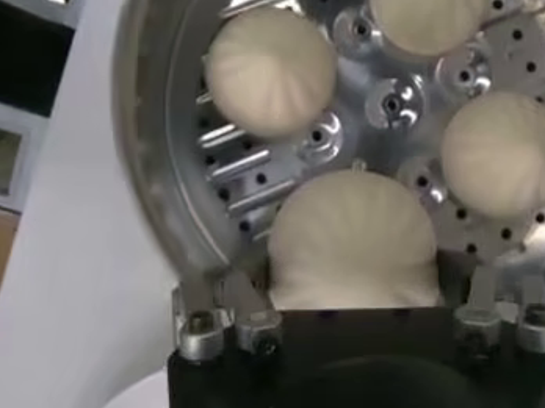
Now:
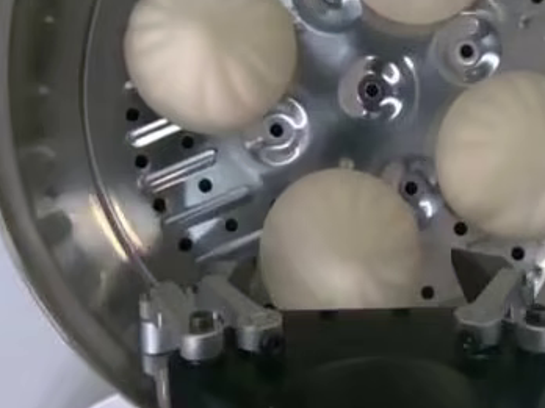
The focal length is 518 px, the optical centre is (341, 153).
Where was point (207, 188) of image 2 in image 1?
[263, 180]
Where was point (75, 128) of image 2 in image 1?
[162, 133]
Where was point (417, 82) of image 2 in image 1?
[425, 99]
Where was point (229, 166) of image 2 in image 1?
[280, 163]
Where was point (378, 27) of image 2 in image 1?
[395, 56]
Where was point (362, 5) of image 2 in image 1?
[384, 39]
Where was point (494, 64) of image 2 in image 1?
[486, 86]
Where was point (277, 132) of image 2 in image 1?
[318, 137]
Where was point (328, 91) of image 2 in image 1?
[357, 105]
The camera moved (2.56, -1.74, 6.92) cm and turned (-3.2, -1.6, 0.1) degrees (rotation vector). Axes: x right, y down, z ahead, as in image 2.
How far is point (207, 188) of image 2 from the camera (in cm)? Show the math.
In image 1: (263, 180)
Lens distortion: small
With the camera's turn undone = (263, 180) rotated by (3.2, 1.6, -0.1) degrees = (278, 151)
Shift in x = 278 - 207 = 71 px
Pixels from centre = 278 - 341 = -63 px
Depth = (focal length * move right - pixels from centre * move ahead) / shift = (518 * 2.56 - (-63) * 6.92) / 71 = (1326.08 - (-435.96)) / 71 = 1762.04 / 71 = 24.8 cm
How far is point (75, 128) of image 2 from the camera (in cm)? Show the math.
In image 1: (162, 133)
Lens distortion: small
With the camera's turn undone = (162, 133) rotated by (3.2, 1.6, -0.1) degrees = (177, 105)
Shift in x = 177 - 75 = 102 px
Pixels from centre = 177 - 341 = -164 px
Depth = (focal length * move right - pixels from centre * move ahead) / shift = (518 * 2.56 - (-164) * 6.92) / 102 = (1326.08 - (-1134.88)) / 102 = 2460.96 / 102 = 24.1 cm
